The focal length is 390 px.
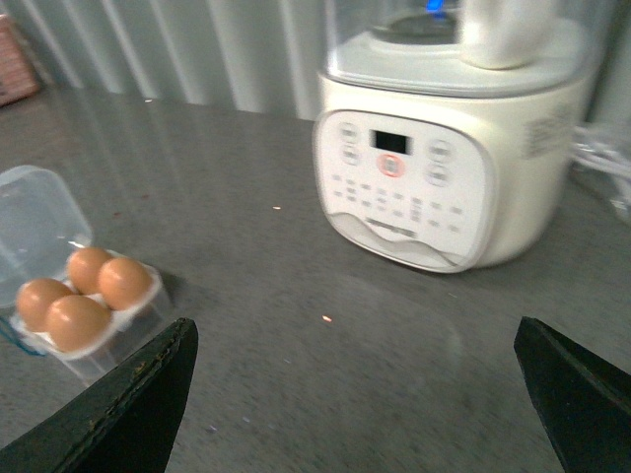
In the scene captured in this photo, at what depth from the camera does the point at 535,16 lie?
23.0 cm

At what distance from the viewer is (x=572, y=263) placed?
1.137ft

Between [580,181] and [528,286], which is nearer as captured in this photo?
[528,286]

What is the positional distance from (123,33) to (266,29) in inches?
15.32

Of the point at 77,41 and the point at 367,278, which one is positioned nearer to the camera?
the point at 367,278

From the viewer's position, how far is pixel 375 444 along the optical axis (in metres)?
0.249

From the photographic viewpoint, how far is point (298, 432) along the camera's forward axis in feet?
0.863

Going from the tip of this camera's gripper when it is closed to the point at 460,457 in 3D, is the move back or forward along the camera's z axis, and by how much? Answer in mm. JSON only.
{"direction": "forward", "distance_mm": 136}

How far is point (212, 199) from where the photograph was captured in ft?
1.703

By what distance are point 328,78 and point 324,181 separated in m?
0.086

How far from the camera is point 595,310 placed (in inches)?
12.01

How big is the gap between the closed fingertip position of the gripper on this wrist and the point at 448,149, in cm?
19.6

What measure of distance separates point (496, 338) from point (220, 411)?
0.699 ft

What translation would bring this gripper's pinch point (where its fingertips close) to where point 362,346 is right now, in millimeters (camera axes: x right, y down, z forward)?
(28, 60, 209)

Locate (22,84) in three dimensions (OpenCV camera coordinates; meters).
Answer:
(-0.816, -0.437, 1.079)

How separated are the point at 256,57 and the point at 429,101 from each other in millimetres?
497

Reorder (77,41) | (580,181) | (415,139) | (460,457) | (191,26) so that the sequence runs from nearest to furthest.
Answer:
1. (460,457)
2. (415,139)
3. (580,181)
4. (191,26)
5. (77,41)

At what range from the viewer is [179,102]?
86.0 cm

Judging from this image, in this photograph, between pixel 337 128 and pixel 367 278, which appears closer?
pixel 337 128

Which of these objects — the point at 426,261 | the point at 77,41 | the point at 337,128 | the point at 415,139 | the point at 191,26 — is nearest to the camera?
the point at 415,139

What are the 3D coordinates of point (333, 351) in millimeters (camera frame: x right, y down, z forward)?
(14, 87, 309)

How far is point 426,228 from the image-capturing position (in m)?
0.307

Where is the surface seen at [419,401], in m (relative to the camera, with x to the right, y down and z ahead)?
(0.071, 0.110, 0.268)

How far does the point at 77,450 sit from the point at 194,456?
0.233 m

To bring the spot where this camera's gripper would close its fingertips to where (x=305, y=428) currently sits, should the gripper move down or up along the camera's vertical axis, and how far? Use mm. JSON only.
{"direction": "down", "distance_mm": 104}

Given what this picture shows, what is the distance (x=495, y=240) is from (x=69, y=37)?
1092 mm

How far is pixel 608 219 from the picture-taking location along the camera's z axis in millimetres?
385
